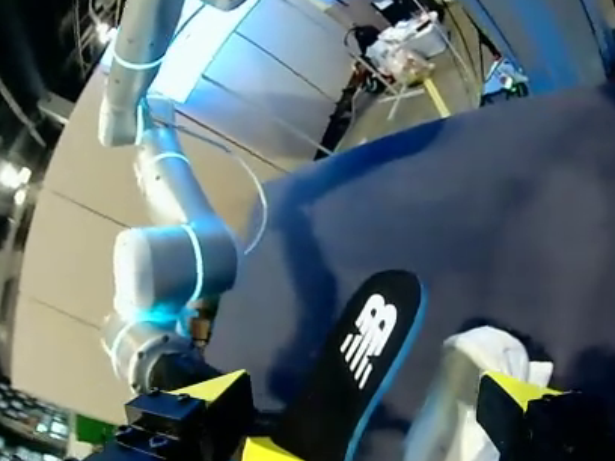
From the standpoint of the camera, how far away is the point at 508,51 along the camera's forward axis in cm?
60.5

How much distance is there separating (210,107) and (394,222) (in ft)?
6.304

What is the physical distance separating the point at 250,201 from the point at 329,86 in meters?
1.239

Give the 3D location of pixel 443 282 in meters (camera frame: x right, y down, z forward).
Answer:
(0.170, 0.065, 0.370)

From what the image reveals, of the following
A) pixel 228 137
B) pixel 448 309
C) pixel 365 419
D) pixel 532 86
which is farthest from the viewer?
pixel 228 137

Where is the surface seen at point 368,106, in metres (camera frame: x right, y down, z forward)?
(0.456, -1.009, 2.402)

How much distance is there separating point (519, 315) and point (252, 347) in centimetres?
58.2

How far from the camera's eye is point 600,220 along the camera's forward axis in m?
0.228

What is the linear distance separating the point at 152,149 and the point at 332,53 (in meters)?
2.614

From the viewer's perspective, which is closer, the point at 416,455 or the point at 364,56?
the point at 416,455

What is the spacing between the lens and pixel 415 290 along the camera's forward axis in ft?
0.599

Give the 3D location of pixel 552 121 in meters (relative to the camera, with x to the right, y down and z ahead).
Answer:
(0.317, -0.158, 0.316)

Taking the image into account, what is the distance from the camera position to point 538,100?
1.129 ft

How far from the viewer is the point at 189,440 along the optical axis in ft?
0.213

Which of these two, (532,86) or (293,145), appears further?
(293,145)

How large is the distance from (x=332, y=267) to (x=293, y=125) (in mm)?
2066

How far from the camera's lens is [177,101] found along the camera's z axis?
1725mm

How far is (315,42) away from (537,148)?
2651 mm

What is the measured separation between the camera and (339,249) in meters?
0.578

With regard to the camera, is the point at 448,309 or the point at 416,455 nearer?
the point at 416,455

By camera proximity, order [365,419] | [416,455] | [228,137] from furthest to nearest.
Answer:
1. [228,137]
2. [416,455]
3. [365,419]

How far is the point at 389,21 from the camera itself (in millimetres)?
2138

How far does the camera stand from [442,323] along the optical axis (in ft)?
1.140
